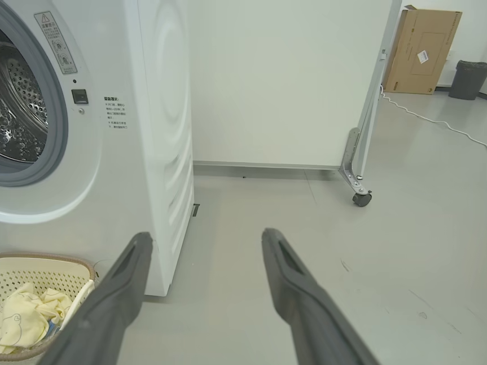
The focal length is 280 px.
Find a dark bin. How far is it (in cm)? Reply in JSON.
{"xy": [468, 79], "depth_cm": 242.5}
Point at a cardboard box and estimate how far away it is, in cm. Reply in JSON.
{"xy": [422, 50], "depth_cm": 241.5}
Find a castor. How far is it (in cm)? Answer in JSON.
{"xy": [360, 198], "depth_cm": 99.3}
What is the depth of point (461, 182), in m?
1.149
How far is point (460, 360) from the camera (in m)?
0.542
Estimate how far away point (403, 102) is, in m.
2.264
